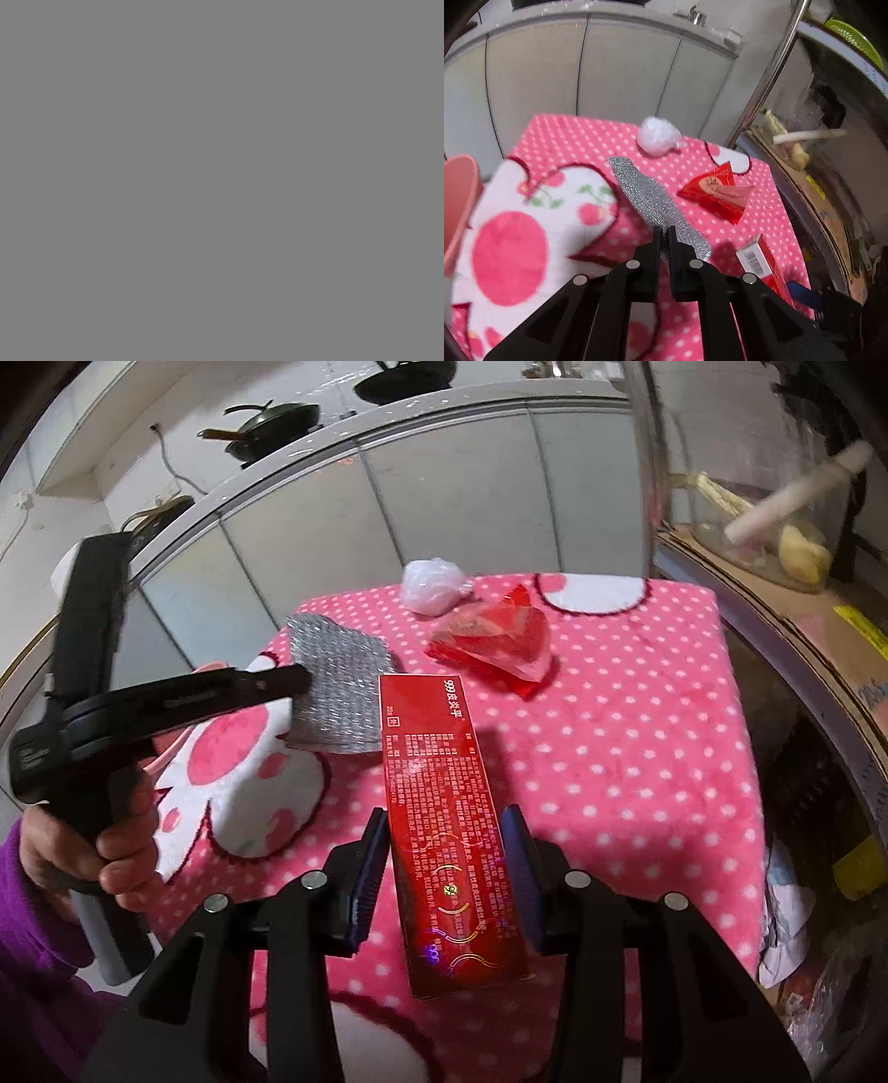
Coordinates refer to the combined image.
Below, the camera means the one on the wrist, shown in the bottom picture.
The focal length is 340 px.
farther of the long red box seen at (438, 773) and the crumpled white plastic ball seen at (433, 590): the crumpled white plastic ball
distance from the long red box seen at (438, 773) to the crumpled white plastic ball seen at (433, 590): 0.23 m
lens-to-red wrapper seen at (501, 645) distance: 0.20 m
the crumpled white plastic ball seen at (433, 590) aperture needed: 0.07 m
